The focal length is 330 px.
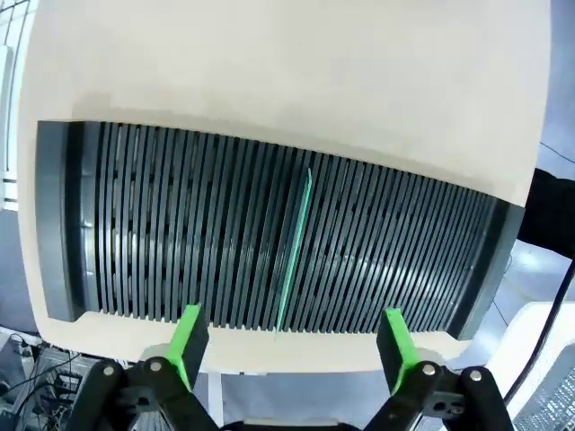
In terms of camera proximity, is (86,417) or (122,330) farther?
(122,330)

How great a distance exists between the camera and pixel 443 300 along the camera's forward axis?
34.3cm

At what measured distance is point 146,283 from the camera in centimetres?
27.2

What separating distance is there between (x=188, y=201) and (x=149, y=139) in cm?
6.0

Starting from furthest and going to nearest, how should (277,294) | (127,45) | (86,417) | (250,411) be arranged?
1. (250,411)
2. (277,294)
3. (127,45)
4. (86,417)

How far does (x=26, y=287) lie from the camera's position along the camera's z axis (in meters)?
1.13

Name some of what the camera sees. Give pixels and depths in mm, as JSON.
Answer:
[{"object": "racked BCB", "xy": [296, 243], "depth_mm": 283}, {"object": "long black slotted rack", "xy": [163, 225], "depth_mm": 254}]

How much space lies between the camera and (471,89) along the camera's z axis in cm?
28.8

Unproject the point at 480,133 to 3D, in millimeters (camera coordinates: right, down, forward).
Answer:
(216, -102, 307)

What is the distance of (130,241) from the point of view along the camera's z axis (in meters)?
0.26

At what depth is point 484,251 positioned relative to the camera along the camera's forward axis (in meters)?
0.32

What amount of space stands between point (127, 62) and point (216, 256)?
188 mm

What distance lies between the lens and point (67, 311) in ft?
0.77

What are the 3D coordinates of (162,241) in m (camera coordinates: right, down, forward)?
(-0.106, 0.014, 0.258)

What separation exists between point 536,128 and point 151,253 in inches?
18.63

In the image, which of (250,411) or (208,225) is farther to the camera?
(250,411)

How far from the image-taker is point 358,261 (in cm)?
30.2

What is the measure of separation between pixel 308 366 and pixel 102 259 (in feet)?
0.85
